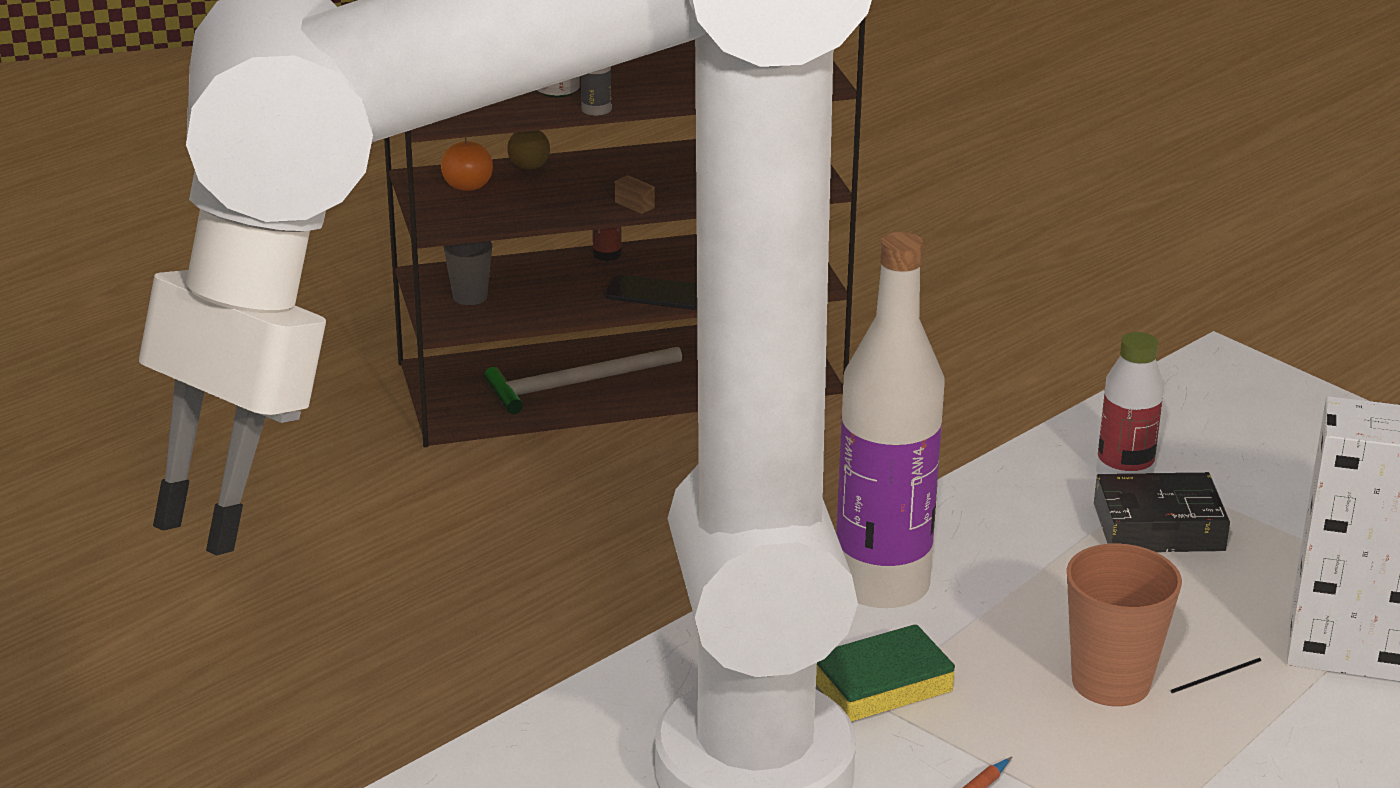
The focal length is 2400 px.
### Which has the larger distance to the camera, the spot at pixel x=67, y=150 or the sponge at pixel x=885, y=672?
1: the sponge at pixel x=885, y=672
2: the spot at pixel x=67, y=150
2

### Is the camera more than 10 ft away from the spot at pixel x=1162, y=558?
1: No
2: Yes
1

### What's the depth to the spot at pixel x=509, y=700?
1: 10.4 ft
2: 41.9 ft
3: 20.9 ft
1

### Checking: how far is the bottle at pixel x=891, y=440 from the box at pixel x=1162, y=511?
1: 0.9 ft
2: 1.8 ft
1

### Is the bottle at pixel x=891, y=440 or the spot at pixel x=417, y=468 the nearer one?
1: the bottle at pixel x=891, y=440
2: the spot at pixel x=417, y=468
1

